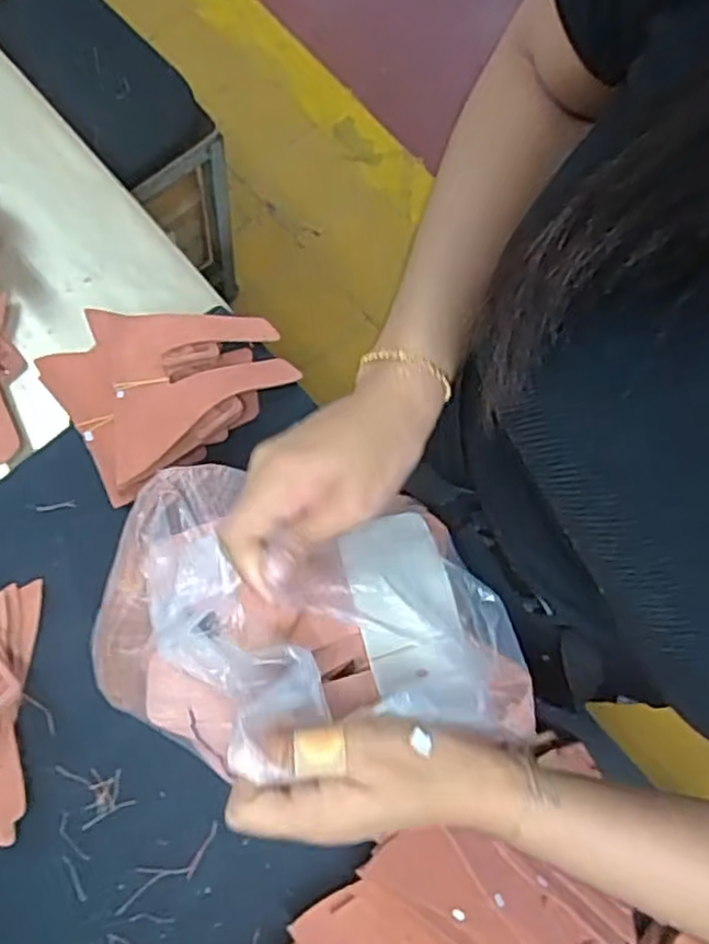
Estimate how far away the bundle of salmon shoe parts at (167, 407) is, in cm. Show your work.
Edges: (87, 449), (276, 329)
Actual span ≈ 19.5 cm
Span in pixels = sqrt((276 - 87)^2 + (449 - 329)^2) = 224 px
Focal length ≈ 750 px
Distance from the camera = focal length * actual span / span in pixels = 750 * 19.5 / 224 = 65.3 cm
